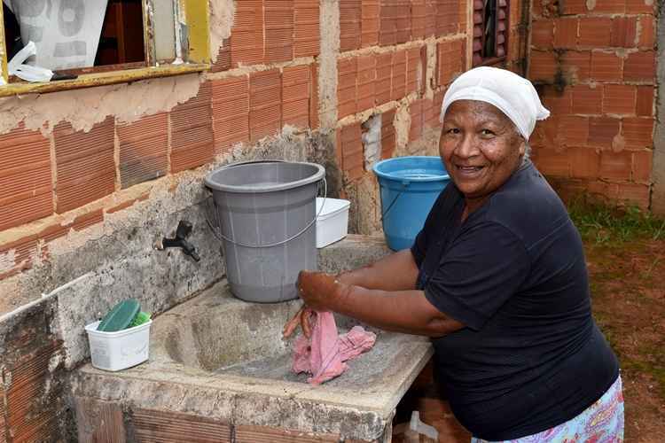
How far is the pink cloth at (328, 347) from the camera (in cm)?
281.8
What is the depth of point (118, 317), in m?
2.457
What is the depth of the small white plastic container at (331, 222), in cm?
373.2
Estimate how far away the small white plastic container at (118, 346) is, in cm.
242.6
